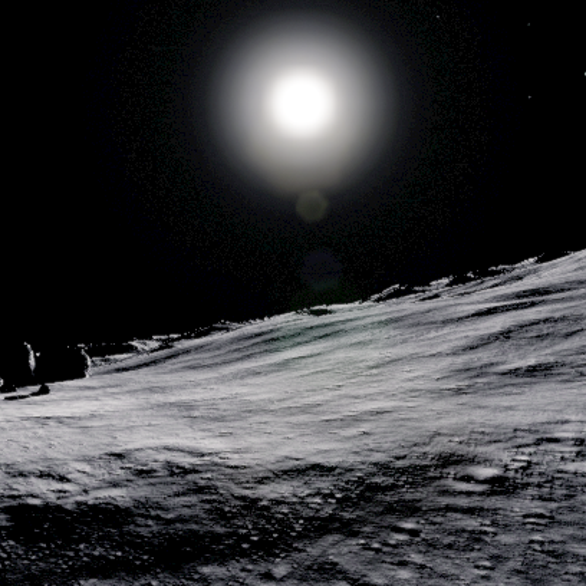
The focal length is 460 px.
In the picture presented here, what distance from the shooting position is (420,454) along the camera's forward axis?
20.3 meters

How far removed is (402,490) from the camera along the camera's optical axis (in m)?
17.5

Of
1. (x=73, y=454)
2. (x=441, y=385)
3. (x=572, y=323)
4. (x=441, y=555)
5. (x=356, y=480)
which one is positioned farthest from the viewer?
(x=572, y=323)

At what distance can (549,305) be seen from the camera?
6162 centimetres

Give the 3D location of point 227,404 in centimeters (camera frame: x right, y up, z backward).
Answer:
(-498, -855, -3787)

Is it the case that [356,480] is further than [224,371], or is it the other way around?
[224,371]

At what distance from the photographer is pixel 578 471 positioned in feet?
52.4

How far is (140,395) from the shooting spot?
52.4 m

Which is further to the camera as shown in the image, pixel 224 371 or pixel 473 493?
pixel 224 371

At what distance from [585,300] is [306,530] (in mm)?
56776

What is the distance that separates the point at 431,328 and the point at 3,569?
56.9m

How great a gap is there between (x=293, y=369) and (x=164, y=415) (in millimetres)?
21657

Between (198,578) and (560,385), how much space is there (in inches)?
837

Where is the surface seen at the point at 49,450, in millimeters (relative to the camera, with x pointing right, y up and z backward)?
(-12939, -8250, -26691)

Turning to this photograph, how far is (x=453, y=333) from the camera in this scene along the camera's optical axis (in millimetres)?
53826

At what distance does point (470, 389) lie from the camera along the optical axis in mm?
28603

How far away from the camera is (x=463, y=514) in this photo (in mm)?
15106

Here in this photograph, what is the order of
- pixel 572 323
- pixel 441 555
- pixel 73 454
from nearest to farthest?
pixel 441 555
pixel 73 454
pixel 572 323

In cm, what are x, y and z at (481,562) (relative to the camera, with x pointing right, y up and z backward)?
(499, -695, -1277)

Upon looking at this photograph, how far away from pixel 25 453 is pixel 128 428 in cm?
617

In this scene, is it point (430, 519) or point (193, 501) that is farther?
point (193, 501)

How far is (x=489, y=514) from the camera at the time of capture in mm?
14760

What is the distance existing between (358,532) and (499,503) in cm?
456
